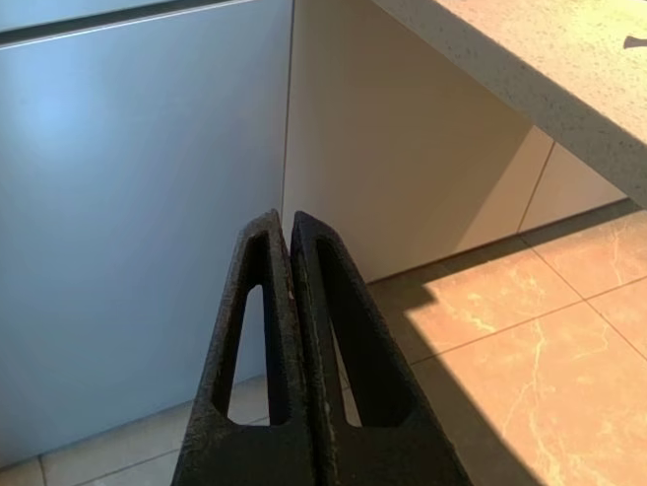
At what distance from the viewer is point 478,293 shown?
150.2cm

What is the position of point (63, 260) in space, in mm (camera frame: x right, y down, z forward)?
(-353, 23, 839)

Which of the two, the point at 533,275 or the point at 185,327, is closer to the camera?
the point at 185,327

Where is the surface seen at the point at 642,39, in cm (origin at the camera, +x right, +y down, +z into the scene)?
(25.7, -16.6, 57.1)

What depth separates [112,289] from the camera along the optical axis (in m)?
0.918

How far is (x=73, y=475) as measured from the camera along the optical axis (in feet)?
3.626

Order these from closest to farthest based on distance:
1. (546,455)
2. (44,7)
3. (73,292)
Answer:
(44,7)
(73,292)
(546,455)

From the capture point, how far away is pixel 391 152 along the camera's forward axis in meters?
1.119

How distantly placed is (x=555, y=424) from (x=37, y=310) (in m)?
0.976

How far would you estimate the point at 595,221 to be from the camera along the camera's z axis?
1694 mm

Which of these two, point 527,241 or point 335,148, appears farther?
point 527,241

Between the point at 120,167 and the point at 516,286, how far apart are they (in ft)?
3.361

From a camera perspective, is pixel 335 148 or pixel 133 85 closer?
pixel 133 85

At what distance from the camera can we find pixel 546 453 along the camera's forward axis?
4.103ft

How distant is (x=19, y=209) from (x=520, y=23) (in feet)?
1.915

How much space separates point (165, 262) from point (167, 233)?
5.9 centimetres

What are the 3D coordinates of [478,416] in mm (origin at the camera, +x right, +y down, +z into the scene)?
(290, 332, 1286)

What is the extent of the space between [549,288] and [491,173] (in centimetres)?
37.8

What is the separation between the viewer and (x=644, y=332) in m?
1.475

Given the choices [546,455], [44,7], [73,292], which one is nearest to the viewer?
[44,7]

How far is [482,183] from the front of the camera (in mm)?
1313

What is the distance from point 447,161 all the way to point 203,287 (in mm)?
505

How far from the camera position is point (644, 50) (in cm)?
55.6
